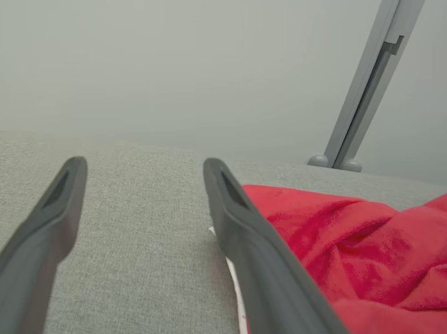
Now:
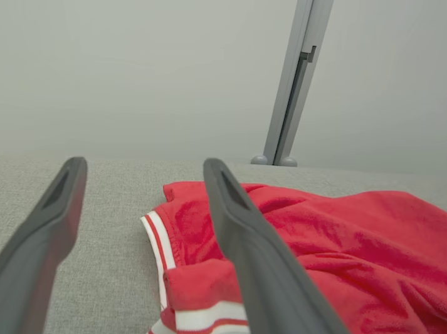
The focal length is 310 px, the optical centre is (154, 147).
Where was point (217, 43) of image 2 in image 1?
[286, 26]
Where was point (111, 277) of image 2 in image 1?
[176, 295]
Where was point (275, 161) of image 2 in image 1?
[336, 163]
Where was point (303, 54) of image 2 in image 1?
[386, 44]
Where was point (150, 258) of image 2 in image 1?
[221, 275]
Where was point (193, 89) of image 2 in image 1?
[253, 76]
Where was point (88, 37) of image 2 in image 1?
[143, 12]
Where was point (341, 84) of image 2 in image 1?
[427, 82]
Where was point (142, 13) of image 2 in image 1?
out of view
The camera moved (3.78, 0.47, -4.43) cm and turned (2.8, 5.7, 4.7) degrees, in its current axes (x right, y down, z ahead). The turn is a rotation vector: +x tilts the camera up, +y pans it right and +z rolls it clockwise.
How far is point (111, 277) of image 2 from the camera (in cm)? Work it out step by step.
Match in image 1: (176, 295)
Lens distortion: small
Without the rotation = (176, 295) rotated by (-2.8, -5.7, -4.7) degrees = (158, 312)
Shift in x = 158 - 111 = 47 px
Pixels from centre = 158 - 154 = 4 px
Depth = (focal length × move right - pixels from centre × move ahead) / shift = (310 × 3.78 - 4 × (-4.43)) / 47 = (1171.8 - (-17.72)) / 47 = 1189.52 / 47 = 25.3 cm
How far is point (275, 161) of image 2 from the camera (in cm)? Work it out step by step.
Match in image 1: (336, 163)
Lens distortion: small
Without the rotation = (336, 163) rotated by (-2.8, -5.7, -4.7) degrees = (298, 164)
Shift in x = 298 - 275 = 23 px
Pixels from centre = 298 - 154 = 144 px
Depth = (focal length × move right - pixels from centre × move ahead) / shift = (310 × 3.78 - 144 × (-4.43)) / 23 = (1171.8 - (-637.92)) / 23 = 1809.72 / 23 = 78.7 cm
